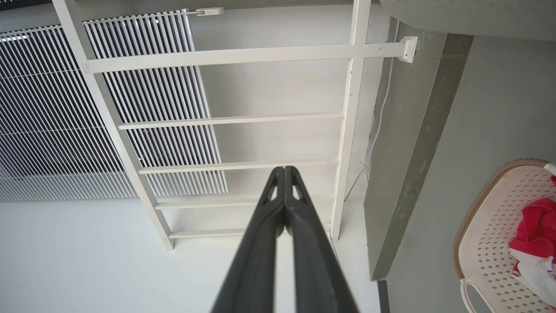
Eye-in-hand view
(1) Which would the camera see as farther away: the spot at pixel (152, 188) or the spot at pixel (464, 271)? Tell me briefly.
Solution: My answer is the spot at pixel (152, 188).
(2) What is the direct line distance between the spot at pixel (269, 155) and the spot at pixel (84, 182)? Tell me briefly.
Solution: Close to 104.5 cm.
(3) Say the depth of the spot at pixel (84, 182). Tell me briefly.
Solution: Approximately 114.0 cm.
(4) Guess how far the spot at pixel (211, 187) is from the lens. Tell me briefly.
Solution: Roughly 103.6 cm from the viewpoint.
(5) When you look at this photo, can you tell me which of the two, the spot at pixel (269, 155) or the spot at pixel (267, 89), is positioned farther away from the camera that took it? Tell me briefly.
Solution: That would be the spot at pixel (269, 155).
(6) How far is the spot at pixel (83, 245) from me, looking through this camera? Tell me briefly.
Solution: Close to 112.1 cm.
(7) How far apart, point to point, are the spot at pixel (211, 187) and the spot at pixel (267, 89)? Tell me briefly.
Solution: I'd say 53.7 cm.
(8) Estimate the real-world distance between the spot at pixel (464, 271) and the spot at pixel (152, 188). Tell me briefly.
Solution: Around 118.5 cm, point to point.
